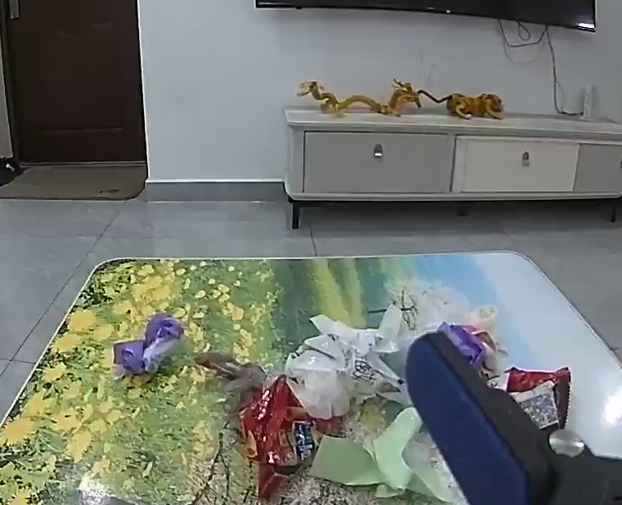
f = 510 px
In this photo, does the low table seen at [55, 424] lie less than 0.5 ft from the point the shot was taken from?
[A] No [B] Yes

A

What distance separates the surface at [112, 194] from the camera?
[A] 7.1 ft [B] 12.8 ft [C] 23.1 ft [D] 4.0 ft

A

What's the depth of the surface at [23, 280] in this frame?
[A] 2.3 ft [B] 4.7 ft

B

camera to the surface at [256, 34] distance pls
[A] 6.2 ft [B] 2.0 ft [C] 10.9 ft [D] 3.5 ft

A

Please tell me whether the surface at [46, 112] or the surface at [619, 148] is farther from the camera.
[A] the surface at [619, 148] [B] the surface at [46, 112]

B

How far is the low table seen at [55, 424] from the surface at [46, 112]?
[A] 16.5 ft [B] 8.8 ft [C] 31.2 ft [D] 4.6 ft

B

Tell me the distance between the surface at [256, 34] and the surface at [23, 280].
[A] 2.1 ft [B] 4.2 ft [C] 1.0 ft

B

